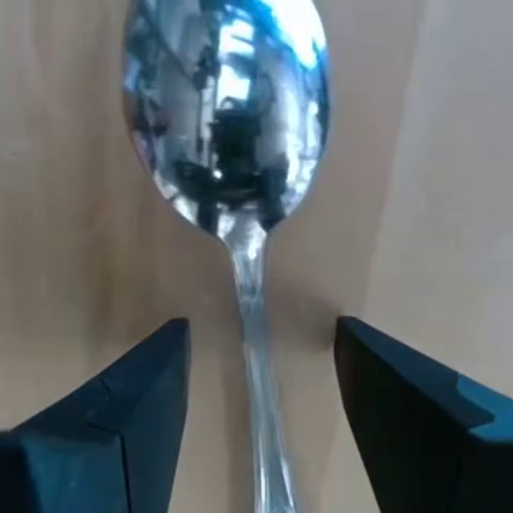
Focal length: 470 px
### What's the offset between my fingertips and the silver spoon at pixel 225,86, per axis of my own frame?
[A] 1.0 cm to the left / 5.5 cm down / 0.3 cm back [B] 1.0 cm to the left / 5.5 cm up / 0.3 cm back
[B]

